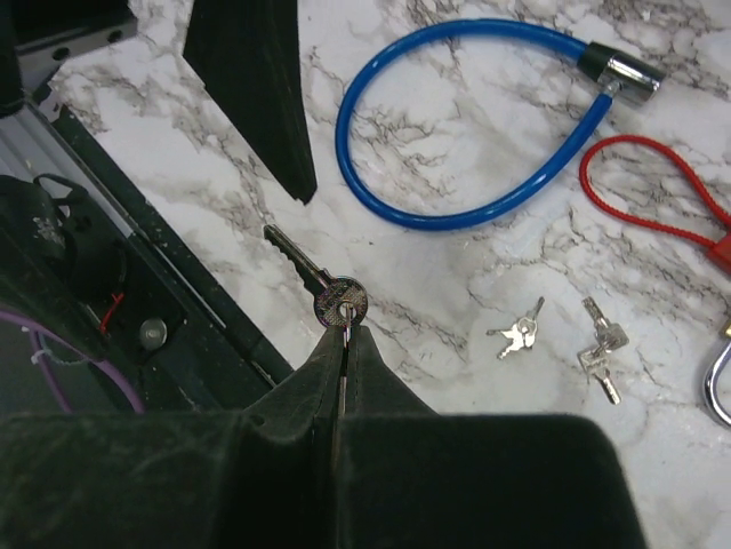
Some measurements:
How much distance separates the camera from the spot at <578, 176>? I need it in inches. It's roughly 13.5 inches from the lens.
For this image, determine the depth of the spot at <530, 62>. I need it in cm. I'd estimate 36.5 centimeters.
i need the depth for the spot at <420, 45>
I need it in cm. Its depth is about 39.3 centimeters.
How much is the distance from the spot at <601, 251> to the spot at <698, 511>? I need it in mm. Just about 183 millimeters.
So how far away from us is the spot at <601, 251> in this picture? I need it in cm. Roughly 33.0 centimeters from the viewpoint.
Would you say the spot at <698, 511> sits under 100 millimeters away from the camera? no
